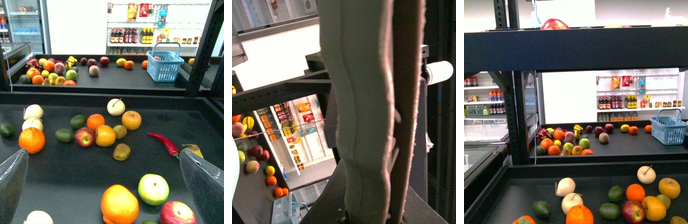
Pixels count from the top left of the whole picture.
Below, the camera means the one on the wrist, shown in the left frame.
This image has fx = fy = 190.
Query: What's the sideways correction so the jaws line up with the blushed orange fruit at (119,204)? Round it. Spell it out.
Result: Right seven centimetres.
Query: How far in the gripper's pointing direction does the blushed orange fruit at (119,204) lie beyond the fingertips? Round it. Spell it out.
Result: Twenty-one centimetres.
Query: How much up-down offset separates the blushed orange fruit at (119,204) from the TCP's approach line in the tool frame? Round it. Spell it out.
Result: Down thirty-five centimetres.
